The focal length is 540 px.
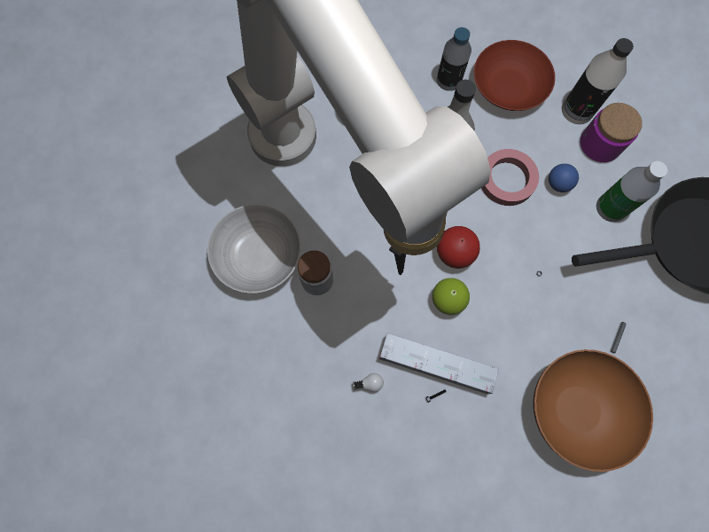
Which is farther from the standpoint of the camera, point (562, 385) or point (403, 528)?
point (562, 385)

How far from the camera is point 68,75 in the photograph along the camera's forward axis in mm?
1172

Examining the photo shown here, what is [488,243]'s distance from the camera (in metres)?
1.072

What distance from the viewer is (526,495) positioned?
0.947 m

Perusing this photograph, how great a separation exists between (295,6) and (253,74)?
312 millimetres

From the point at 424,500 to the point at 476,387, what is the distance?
215 mm

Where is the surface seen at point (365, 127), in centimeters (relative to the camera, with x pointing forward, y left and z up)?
(56.8, -1.2, 14.5)

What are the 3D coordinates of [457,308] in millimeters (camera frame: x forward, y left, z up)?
(983, -186, -76)

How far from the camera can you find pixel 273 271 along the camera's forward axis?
3.442 feet

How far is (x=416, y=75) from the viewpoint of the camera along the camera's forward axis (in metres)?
1.175

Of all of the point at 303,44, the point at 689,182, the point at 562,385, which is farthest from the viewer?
the point at 689,182

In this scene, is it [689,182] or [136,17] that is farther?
[136,17]

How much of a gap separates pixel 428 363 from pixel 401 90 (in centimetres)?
54.7

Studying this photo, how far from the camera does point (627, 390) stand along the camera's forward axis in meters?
0.964

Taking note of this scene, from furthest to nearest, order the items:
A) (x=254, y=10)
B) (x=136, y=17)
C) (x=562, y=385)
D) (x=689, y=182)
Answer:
(x=136, y=17), (x=689, y=182), (x=562, y=385), (x=254, y=10)

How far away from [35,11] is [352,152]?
0.788m

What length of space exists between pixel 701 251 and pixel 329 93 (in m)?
0.872

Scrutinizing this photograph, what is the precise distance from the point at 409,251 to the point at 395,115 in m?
0.206

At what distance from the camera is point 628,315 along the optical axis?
103.4cm

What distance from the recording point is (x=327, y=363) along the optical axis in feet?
3.306

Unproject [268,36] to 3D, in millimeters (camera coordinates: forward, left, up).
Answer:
(705, 112, 297)

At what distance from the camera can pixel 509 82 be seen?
116.7cm
